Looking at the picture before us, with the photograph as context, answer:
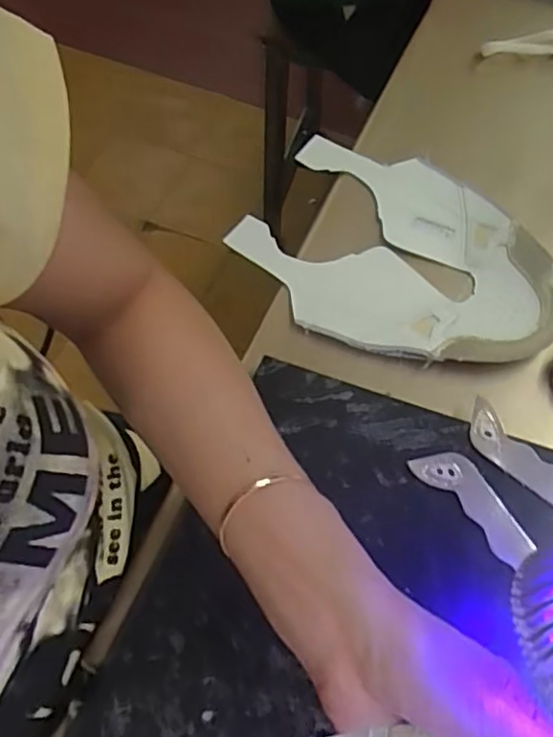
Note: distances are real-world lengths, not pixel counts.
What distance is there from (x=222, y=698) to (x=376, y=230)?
12.88 inches

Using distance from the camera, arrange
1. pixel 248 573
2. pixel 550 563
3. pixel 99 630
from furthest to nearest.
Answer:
pixel 99 630
pixel 248 573
pixel 550 563

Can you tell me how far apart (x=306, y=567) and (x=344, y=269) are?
25.8 cm

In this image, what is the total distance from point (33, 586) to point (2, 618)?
0.01m

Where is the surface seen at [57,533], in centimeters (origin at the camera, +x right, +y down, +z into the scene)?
(-7.5, 5.8, 24.9)

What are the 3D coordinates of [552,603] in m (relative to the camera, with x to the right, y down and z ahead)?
(0.099, 0.083, 0.216)

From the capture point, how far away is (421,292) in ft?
1.49

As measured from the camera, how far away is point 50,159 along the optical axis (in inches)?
9.36

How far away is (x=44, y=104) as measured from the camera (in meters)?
0.23

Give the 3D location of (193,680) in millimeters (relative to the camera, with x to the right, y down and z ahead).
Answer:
(-39, 164, 361)

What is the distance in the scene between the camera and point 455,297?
45.2 centimetres

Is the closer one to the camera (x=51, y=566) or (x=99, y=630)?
(x=51, y=566)

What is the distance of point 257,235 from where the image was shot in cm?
49.0

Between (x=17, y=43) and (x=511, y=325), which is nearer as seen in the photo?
(x=17, y=43)

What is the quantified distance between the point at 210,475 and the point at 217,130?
128.8 cm

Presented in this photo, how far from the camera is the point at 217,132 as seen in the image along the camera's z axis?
1446 mm

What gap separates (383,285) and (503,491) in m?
0.17

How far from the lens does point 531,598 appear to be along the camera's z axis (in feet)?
0.73

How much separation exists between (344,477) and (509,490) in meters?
0.10

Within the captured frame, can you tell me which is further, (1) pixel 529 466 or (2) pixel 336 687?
(1) pixel 529 466

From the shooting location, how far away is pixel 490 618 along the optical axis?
13.51 inches

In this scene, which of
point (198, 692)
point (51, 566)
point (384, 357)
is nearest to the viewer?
point (51, 566)

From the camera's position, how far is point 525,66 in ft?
1.75
